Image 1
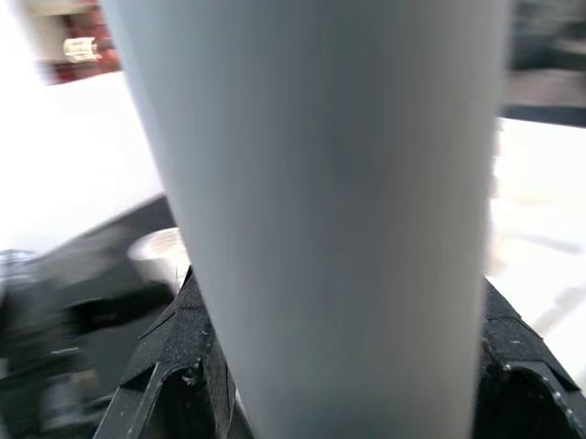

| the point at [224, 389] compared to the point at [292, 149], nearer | the point at [292, 149] |
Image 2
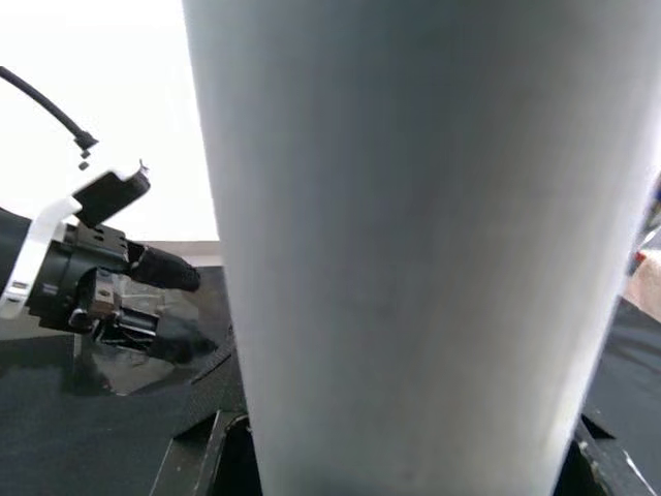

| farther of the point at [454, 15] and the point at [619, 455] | the point at [619, 455] |
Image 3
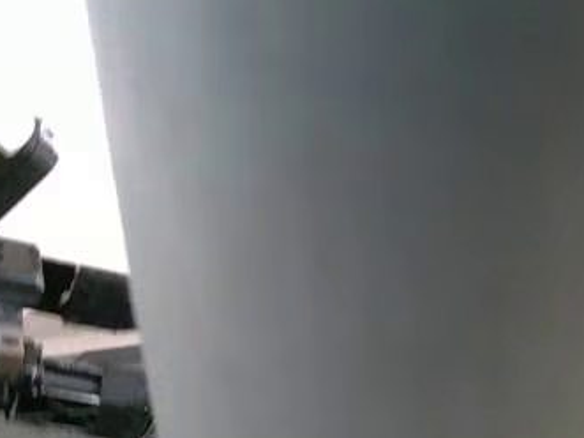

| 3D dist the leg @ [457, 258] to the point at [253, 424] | 2 cm |
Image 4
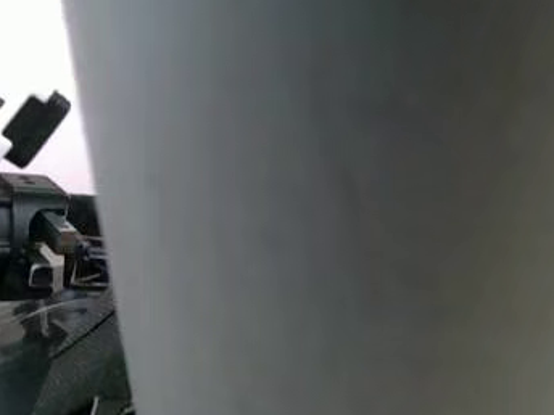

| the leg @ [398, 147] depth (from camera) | 5 cm |
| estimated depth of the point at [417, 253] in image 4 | 5 cm |
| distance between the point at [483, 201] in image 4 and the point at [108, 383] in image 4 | 5 cm |
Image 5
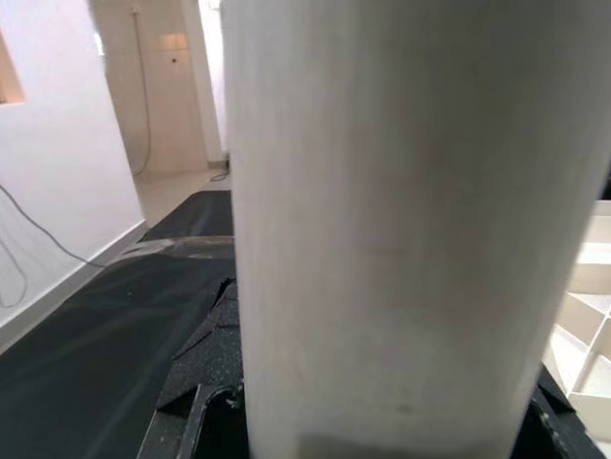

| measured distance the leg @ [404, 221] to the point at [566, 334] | 32 cm |
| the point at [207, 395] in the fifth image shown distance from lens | 6 cm |
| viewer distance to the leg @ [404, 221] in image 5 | 5 cm |
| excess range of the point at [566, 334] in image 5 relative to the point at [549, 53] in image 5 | 26 cm |
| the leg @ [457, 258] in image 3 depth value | 4 cm |
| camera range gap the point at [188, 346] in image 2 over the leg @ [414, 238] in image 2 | 25 cm |
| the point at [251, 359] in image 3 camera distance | 5 cm |
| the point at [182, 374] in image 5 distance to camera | 7 cm |
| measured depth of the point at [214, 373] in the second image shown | 8 cm |
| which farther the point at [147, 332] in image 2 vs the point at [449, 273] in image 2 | the point at [147, 332] in image 2 |
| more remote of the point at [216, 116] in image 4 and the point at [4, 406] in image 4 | the point at [4, 406] in image 4 |
